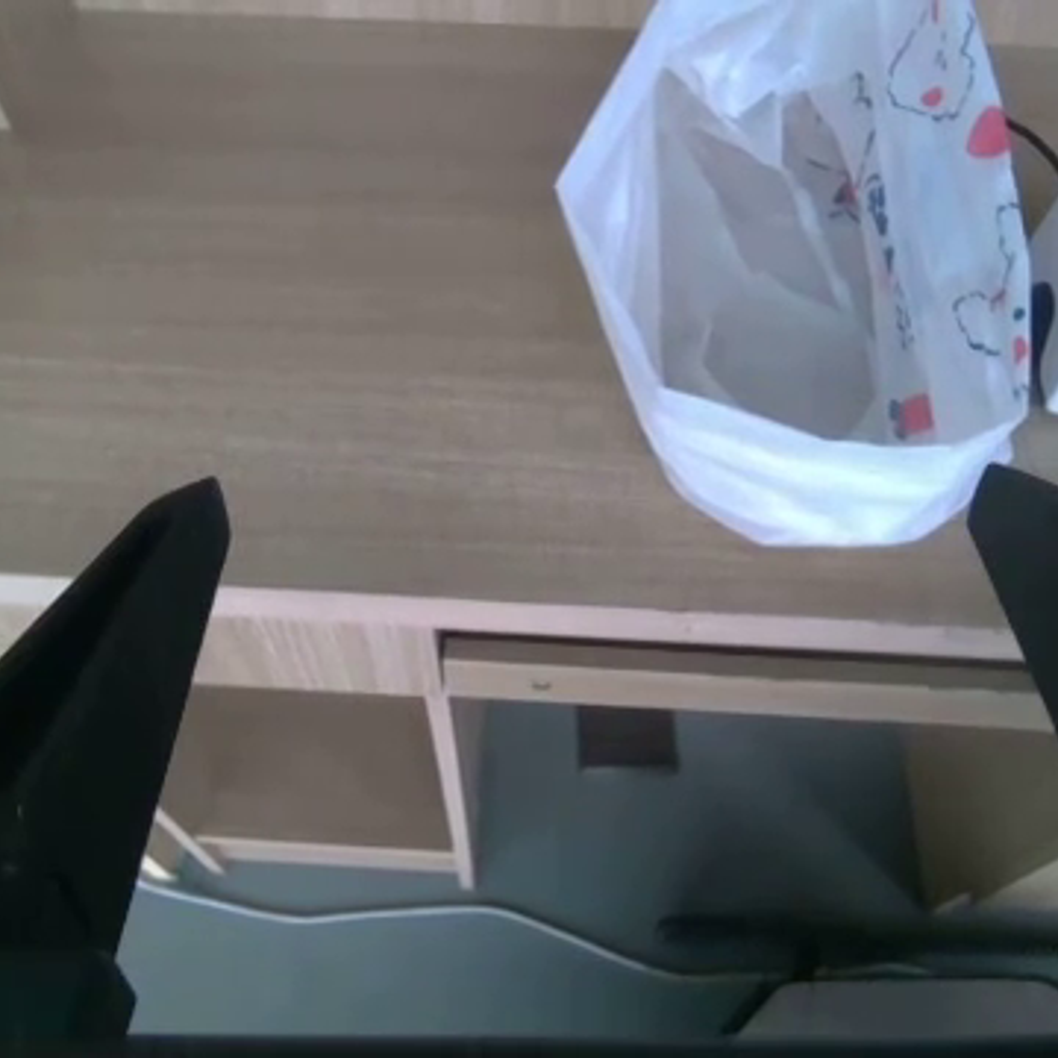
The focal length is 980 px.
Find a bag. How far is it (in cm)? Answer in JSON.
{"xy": [800, 295], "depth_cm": 52.2}
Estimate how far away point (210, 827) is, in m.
0.949
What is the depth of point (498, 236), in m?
0.560
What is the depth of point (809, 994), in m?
0.967
